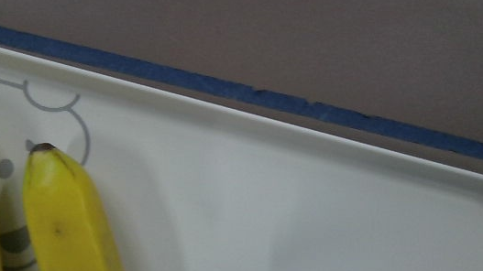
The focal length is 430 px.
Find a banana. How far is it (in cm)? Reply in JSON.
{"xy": [76, 250], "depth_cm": 18.8}
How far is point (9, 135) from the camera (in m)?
0.227
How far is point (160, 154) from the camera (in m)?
0.231
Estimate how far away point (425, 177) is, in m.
0.236
